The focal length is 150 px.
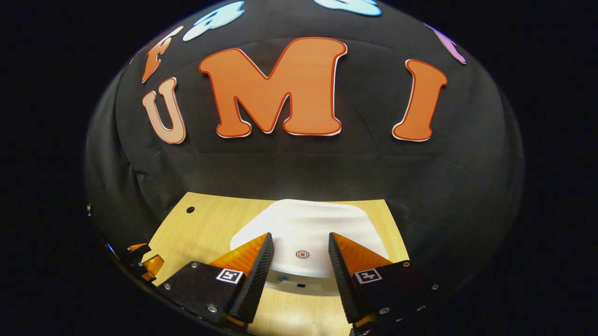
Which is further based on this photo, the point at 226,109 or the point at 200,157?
the point at 200,157

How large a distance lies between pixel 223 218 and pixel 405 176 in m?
0.72

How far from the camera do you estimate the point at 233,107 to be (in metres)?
0.32

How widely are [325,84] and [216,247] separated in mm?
640

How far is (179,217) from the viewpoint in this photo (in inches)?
19.99

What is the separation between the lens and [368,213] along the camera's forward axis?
0.57 metres

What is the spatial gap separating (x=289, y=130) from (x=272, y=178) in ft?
0.69

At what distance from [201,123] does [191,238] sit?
0.48 meters

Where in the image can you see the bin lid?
[303,224]

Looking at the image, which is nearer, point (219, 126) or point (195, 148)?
point (219, 126)

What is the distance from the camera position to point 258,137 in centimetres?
38.6

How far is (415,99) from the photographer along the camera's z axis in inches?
10.09

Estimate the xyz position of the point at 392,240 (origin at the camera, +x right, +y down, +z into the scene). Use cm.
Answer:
(36.1, 30.0, 45.0)

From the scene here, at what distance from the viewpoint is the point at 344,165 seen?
43.7cm

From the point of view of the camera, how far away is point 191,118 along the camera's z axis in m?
0.34

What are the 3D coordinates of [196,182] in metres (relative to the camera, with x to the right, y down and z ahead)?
(-0.472, 0.052, 0.574)

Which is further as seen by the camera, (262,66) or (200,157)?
(200,157)

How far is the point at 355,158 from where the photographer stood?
41.5 centimetres
